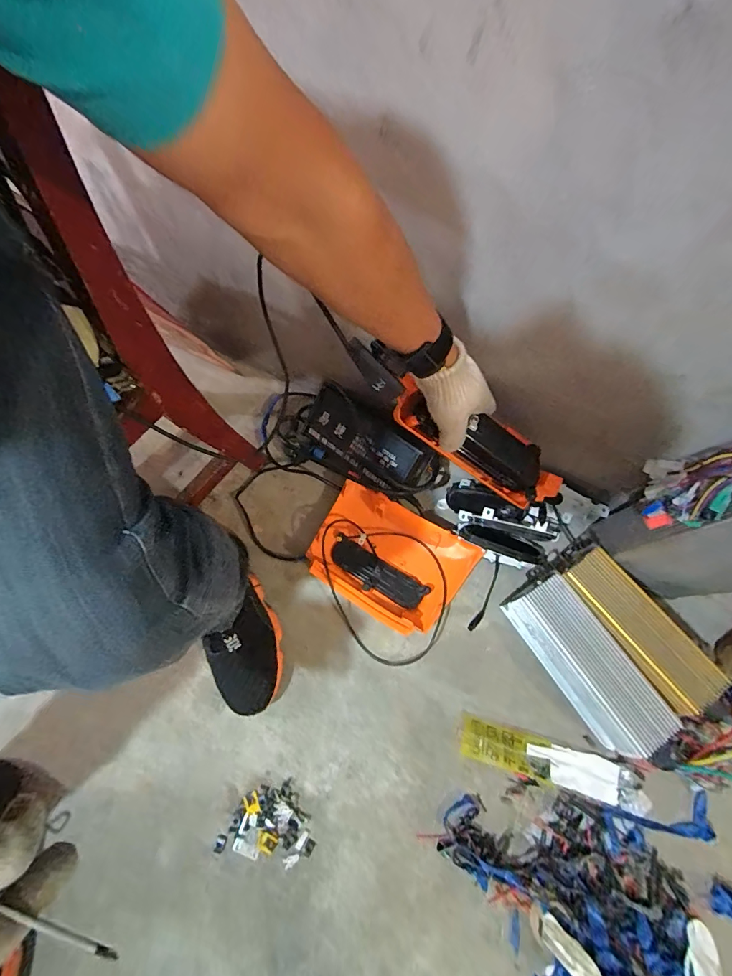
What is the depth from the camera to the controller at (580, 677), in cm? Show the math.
Edges: (523, 589), (655, 751)
True span across the view ≈ 29.2 cm
Apparent span = √((655 - 523)² + (751 - 589)²) = 209 px
Focal length ≈ 410 px
Depth = focal length · true span / apparent span = 410 · 29.2 / 209 = 57.3 cm
